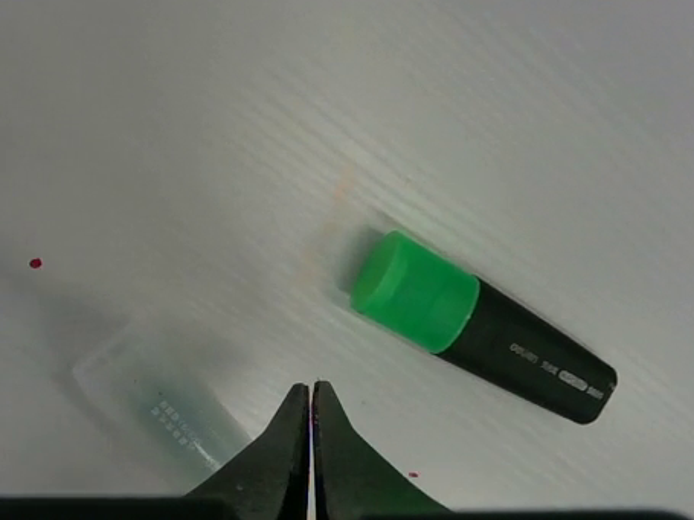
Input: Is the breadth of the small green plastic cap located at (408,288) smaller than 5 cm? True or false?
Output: True.
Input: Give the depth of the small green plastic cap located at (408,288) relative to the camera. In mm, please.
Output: 172 mm.
